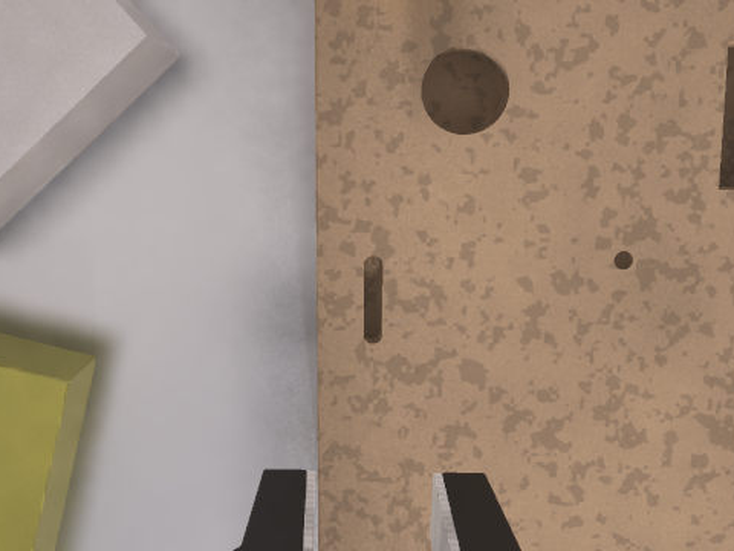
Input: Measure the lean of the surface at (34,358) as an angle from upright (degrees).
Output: 0
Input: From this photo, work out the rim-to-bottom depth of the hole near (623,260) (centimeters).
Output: 0.3
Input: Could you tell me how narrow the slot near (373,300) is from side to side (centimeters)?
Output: 0.5
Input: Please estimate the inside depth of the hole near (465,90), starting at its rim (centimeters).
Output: 1.4
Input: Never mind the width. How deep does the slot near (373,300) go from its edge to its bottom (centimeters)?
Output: 0.6
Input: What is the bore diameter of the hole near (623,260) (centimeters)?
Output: 0.4
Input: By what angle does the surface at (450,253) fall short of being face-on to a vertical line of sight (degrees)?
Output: 0
